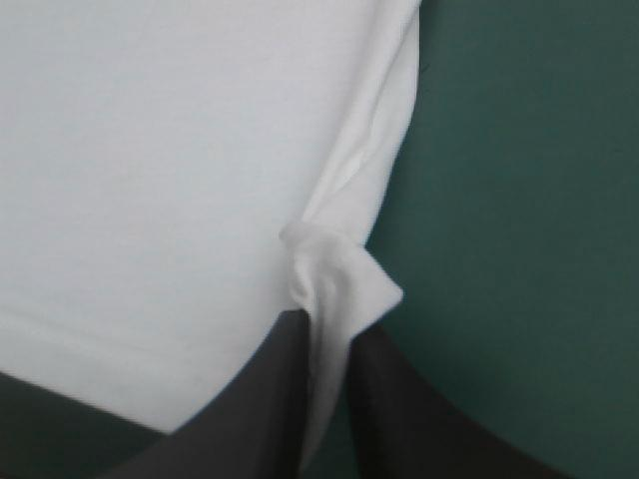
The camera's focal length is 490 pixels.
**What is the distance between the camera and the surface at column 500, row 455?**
6.3 centimetres.

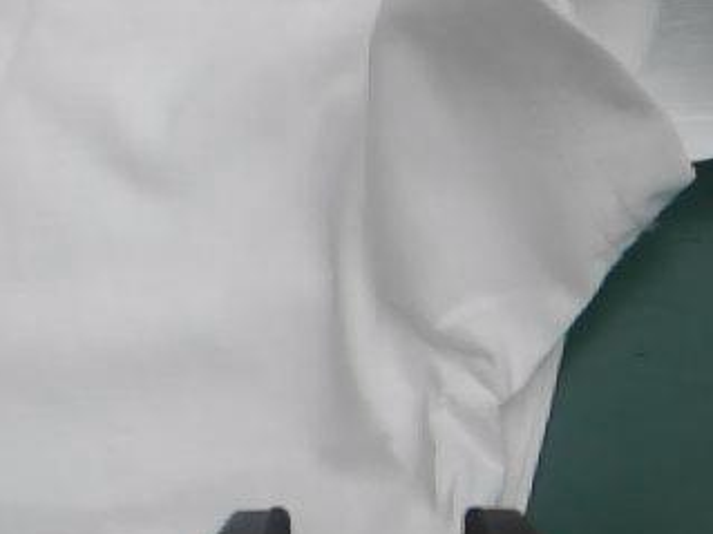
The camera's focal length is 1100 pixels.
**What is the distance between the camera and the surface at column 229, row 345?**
25.0 centimetres.

